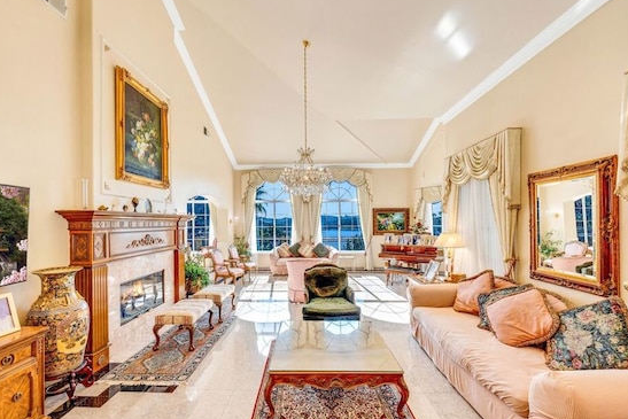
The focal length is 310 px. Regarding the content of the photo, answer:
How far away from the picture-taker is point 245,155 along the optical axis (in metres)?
9.64

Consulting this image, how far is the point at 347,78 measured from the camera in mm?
5502

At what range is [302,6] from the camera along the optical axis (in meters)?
4.03

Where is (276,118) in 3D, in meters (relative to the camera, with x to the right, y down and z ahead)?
(-0.99, -2.30, 7.98)

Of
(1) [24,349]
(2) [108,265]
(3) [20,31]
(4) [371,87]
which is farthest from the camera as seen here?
(4) [371,87]

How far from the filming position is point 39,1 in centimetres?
286

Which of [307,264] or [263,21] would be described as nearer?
[263,21]

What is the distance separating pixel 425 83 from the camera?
5071mm

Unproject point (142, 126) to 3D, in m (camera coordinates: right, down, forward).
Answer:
(-2.47, -1.19, 4.38)

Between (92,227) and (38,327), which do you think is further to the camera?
(92,227)

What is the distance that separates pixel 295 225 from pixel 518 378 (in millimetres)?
8170

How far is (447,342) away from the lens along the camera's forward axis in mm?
3112

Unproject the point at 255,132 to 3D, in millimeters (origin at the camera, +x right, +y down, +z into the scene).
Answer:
(-1634, -2099, 8532)

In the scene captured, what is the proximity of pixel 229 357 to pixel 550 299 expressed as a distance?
348 centimetres

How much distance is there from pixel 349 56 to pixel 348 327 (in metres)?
3.91

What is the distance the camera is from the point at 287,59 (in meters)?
5.54

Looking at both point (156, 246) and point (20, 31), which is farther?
point (156, 246)

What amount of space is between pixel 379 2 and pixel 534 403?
3.97 m

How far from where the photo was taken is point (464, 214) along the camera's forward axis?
5271 mm

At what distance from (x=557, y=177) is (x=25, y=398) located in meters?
5.05

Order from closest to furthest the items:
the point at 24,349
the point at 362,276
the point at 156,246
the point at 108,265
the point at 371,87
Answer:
the point at 24,349 < the point at 108,265 < the point at 156,246 < the point at 371,87 < the point at 362,276

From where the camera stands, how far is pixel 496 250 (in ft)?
14.4

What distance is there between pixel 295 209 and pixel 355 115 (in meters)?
4.10
